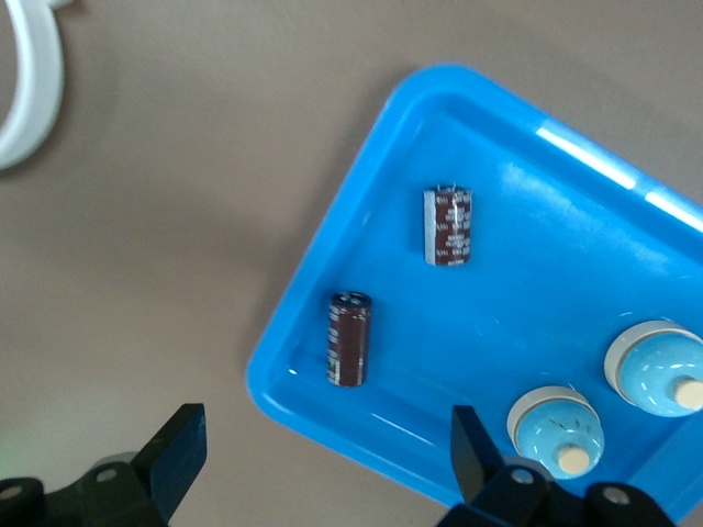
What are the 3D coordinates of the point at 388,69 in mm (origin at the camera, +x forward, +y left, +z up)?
(262, -21, 123)

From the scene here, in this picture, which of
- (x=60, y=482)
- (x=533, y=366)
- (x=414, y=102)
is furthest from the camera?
(x=60, y=482)

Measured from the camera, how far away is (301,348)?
1.049ft

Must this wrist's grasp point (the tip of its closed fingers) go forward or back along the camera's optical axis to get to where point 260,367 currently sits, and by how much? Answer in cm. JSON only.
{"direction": "forward", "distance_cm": 12.9}

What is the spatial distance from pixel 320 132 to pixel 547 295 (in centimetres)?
19.1

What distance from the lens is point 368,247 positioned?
29.3 cm

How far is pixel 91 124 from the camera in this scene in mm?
284

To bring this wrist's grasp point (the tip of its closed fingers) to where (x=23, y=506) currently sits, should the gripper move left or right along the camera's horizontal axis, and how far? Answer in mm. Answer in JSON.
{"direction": "left", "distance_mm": 63}

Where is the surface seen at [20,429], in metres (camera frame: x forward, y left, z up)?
(0.365, 0.289, -0.140)

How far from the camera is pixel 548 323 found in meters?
0.301

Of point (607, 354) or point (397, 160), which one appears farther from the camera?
point (607, 354)

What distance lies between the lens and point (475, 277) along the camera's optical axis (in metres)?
0.295

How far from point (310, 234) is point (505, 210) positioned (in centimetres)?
13.2

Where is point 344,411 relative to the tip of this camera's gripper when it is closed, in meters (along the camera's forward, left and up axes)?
(0.163, -0.002, -0.048)

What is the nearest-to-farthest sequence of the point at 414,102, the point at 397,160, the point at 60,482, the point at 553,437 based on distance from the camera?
the point at 414,102, the point at 397,160, the point at 553,437, the point at 60,482

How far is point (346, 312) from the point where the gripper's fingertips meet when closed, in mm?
118

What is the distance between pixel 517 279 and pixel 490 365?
6.9cm

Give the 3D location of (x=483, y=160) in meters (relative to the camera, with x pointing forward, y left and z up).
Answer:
(0.272, -0.083, 0.069)

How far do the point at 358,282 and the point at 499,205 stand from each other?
0.108 metres

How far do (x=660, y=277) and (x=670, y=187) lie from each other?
0.060m

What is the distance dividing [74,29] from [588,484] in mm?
498

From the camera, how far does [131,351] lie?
33.5cm

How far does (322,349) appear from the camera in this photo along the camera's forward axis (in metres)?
0.321

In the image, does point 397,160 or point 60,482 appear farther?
point 60,482

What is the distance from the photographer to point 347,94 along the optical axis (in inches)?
10.53

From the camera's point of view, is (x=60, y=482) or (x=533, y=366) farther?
(x=60, y=482)

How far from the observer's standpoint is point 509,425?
320 millimetres
